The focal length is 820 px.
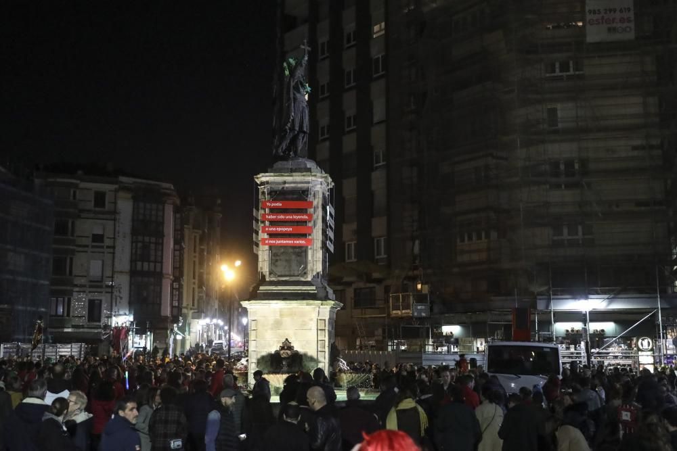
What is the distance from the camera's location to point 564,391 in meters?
12.6

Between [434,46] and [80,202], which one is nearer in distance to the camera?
[434,46]

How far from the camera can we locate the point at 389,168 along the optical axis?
1916 inches

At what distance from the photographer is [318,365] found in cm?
2288

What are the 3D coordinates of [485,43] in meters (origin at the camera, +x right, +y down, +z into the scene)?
(7.40, -9.20, 41.38)

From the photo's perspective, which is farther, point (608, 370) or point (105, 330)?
point (105, 330)

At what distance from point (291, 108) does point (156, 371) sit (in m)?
8.96

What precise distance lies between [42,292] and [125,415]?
168 ft

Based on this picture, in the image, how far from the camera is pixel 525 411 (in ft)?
35.7

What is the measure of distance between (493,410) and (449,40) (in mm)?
32115

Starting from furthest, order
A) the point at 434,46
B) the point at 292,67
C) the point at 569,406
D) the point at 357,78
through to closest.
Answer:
the point at 357,78
the point at 434,46
the point at 292,67
the point at 569,406

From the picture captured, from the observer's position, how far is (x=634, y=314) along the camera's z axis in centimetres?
3772

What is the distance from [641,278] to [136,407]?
1151 inches

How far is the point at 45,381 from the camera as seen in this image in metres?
10.6

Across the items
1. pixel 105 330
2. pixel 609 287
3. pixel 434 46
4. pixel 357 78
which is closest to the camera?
pixel 609 287

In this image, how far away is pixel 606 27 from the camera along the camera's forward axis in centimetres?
3566

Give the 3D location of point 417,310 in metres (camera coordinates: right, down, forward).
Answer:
(3.85, 4.17, 40.03)

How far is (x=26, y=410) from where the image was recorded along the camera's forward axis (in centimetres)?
1008

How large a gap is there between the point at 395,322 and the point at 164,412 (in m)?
35.5

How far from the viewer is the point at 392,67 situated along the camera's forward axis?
4806cm

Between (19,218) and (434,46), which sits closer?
(434,46)

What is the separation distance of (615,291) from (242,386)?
17.8m

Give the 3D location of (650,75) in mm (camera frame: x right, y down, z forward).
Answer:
(13174, -6351, 34625)
